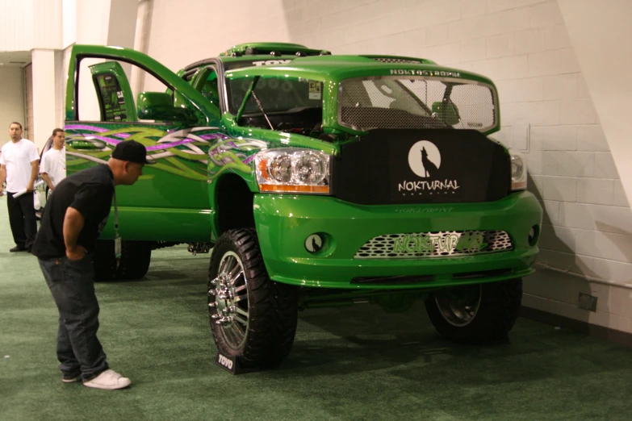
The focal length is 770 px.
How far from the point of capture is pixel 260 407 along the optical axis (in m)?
4.02

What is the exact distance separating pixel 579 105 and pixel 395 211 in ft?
6.98

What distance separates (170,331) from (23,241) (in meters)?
5.20

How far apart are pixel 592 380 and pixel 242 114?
285 centimetres

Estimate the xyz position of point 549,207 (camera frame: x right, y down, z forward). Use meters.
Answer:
(1.82, -0.02, 6.00)

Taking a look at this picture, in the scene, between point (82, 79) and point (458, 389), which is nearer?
point (458, 389)

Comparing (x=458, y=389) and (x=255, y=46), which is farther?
(x=255, y=46)

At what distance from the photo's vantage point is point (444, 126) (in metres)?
4.80

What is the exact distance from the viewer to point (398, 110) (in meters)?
4.68

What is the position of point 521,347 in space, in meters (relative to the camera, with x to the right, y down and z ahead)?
(1.42, 0.95, 5.33)

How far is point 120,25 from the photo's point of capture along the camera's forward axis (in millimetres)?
14359

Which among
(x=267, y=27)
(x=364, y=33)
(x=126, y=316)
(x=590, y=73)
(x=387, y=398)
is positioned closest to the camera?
(x=387, y=398)

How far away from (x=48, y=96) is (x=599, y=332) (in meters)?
21.0

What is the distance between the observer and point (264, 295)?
440cm

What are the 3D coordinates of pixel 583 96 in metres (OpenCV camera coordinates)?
(1.93, -0.82, 5.55)

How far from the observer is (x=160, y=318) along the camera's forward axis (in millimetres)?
6129

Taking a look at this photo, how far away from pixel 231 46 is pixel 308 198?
7438 millimetres

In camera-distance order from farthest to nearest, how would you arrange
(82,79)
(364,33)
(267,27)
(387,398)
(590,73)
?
(82,79) > (267,27) > (364,33) > (590,73) > (387,398)

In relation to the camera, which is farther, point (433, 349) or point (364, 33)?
point (364, 33)

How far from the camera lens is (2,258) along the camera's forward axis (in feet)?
30.9

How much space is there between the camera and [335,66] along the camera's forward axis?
15.3 feet

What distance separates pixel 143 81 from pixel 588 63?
37.3 ft

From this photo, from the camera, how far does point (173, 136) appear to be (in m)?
5.79
